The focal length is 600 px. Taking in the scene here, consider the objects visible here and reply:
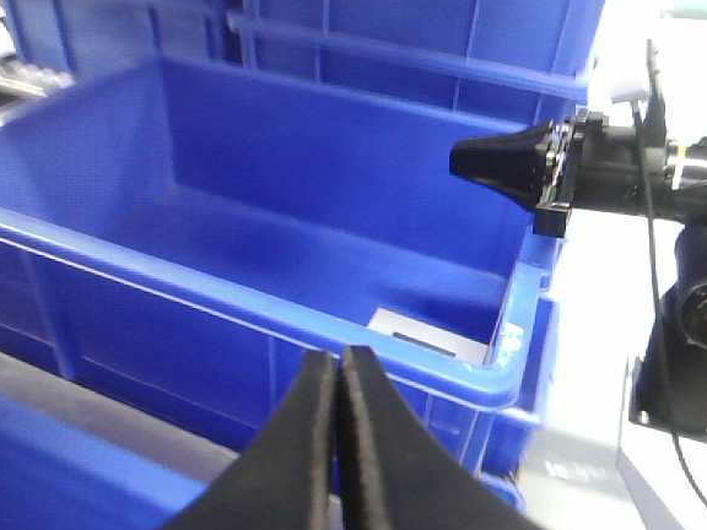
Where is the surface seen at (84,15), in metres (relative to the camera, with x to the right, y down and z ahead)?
(-0.427, -0.396, 0.939)

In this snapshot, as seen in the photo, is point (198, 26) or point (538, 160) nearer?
point (538, 160)

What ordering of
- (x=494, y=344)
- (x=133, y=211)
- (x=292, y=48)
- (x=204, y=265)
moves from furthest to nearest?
(x=292, y=48) → (x=133, y=211) → (x=204, y=265) → (x=494, y=344)

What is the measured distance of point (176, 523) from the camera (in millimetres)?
64

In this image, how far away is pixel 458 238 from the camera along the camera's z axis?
2.158 feet

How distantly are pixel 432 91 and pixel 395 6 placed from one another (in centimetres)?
11.1

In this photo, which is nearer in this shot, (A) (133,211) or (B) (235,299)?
(B) (235,299)

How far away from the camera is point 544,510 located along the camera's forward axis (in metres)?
1.252

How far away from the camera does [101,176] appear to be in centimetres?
64.7

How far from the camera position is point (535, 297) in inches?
14.82

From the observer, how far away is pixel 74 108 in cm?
58.4

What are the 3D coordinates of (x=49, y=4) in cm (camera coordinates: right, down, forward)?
(-48.7, -41.9, 94.9)

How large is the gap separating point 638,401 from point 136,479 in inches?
15.75

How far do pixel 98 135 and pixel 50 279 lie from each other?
0.824 ft

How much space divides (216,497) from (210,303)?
0.301 metres

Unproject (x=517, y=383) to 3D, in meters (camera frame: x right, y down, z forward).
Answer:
(0.087, 0.063, 0.328)

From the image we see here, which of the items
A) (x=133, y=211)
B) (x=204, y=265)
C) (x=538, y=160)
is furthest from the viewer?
(x=133, y=211)

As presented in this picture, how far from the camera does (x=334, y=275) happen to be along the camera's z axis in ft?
2.122

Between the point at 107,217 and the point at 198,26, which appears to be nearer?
the point at 107,217

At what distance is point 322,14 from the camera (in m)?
0.753

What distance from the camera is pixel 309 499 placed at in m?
0.070

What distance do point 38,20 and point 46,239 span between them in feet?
2.551

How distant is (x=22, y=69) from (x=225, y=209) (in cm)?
57.6
